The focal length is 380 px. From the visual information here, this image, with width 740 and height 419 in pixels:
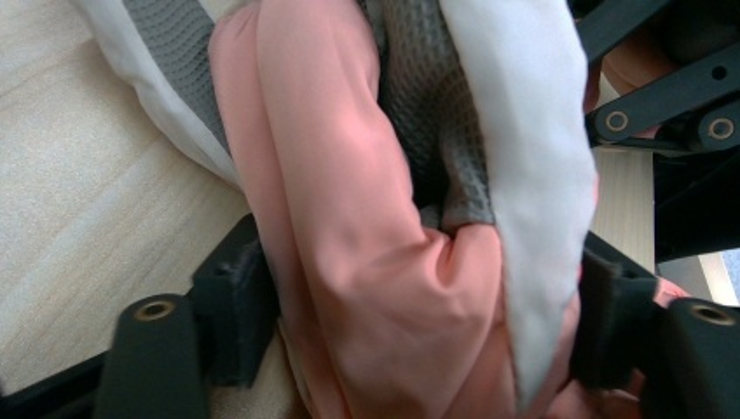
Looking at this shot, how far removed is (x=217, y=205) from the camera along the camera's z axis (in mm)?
105

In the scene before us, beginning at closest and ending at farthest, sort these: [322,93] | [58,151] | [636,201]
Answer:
1. [322,93]
2. [58,151]
3. [636,201]

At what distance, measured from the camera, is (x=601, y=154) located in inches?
8.71

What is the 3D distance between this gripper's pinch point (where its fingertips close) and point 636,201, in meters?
0.187

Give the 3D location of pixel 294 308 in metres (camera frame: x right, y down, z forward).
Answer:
(-0.015, 0.020, 0.076)

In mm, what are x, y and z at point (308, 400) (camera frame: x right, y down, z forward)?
(-15, 46, 90)

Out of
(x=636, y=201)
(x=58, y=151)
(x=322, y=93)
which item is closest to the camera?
(x=322, y=93)

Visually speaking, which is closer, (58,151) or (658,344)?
(658,344)

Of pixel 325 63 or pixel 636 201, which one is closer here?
pixel 325 63

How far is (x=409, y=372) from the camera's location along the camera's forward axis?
0.066 meters

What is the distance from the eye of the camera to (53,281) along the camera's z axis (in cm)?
8.2

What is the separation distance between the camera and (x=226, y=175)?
0.301 ft

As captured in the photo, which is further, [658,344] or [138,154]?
[138,154]

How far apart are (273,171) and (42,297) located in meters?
0.059

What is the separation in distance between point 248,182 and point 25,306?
0.182ft

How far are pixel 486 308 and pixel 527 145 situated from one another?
2.7cm

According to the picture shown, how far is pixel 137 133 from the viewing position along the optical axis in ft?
0.328

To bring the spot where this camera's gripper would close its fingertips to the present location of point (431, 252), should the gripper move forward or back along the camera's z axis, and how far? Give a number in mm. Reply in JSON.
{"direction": "back", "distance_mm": 51}

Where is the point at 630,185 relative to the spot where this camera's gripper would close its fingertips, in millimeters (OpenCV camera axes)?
(148, -22, 114)

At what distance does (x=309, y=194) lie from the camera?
0.207 feet

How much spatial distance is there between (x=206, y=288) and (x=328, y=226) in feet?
0.079

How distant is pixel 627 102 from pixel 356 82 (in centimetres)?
7.0

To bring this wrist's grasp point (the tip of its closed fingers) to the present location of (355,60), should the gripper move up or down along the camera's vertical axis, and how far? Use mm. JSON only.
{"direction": "up", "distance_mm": 32}

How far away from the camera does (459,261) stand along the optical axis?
62 millimetres

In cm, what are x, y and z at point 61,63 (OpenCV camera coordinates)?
(-7.9, -3.7, 9.6)

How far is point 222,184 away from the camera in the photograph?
0.352 feet
